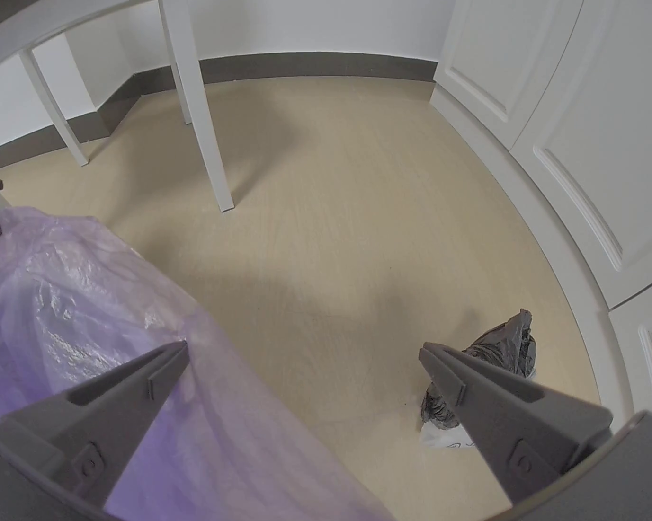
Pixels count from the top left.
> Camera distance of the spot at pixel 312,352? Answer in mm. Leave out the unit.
325
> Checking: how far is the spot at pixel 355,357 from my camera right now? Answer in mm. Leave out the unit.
327
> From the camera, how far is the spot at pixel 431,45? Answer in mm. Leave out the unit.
705
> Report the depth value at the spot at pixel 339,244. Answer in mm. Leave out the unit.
412
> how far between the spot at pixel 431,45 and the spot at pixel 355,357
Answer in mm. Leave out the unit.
1092
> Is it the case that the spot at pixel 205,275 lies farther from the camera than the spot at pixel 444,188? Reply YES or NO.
NO.
